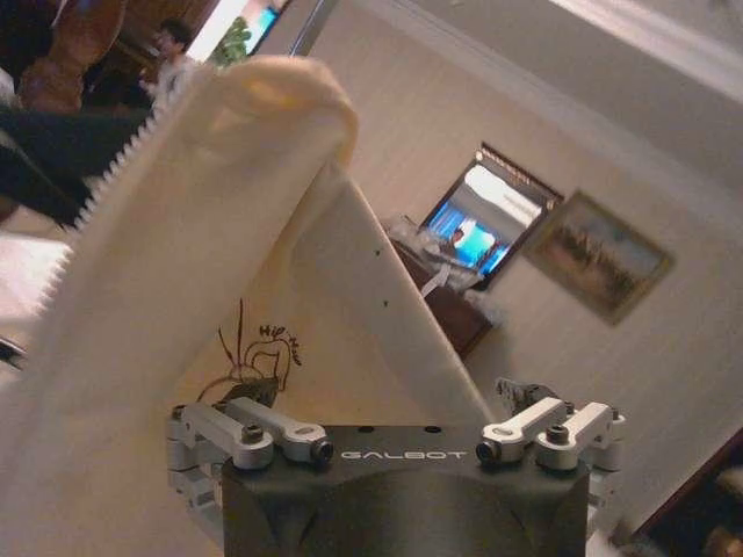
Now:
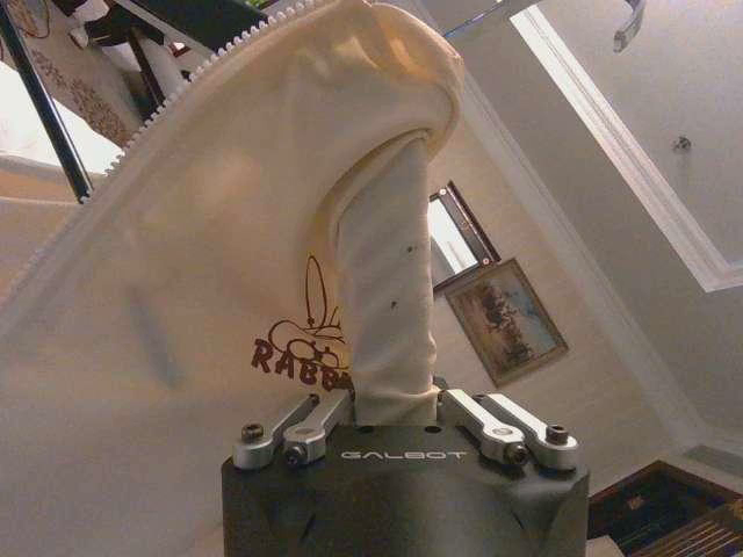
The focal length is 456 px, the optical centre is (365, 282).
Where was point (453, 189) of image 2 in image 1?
[488, 149]
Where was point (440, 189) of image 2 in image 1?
[475, 154]
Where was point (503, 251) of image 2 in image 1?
[564, 188]
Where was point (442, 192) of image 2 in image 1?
[479, 156]
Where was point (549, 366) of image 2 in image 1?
[660, 284]
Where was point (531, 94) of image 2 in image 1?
[531, 22]
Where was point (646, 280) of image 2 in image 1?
[736, 156]
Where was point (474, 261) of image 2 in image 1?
[539, 209]
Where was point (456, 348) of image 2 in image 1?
[554, 302]
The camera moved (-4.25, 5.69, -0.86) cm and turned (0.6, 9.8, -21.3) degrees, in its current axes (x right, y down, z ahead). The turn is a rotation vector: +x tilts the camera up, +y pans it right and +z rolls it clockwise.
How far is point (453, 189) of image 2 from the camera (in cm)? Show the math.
In image 1: (488, 149)
Lens distortion: small
Without the rotation = (488, 149) rotated by (-0.6, -9.8, 21.3) degrees = (446, 197)
Shift in y = 197 - 189 = 8 px, too small to triangulate
Depth by eye: about 367.6 cm
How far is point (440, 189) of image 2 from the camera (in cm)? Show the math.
In image 1: (475, 154)
Lens distortion: small
Without the rotation = (475, 154) rotated by (-0.6, -9.8, 21.3) degrees = (433, 196)
Shift in x = 433 - 440 = -7 px, too small to triangulate
Depth by eye: about 372.9 cm
